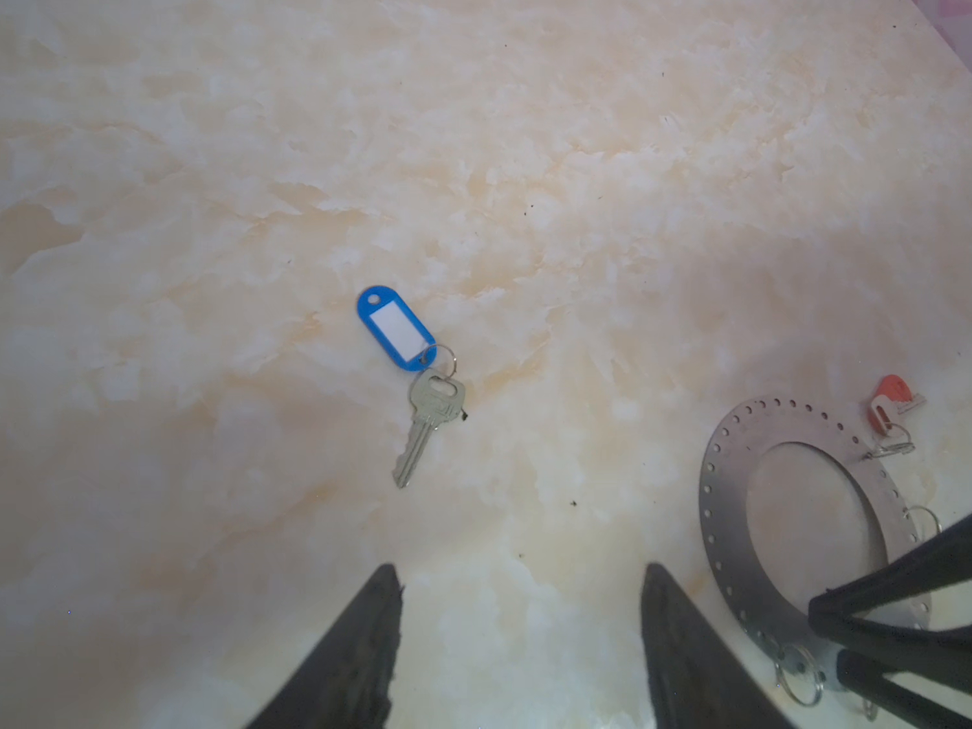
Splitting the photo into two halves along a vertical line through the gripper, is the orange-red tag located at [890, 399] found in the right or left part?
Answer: right
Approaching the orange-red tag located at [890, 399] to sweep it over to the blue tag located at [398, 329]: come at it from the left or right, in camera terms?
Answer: right
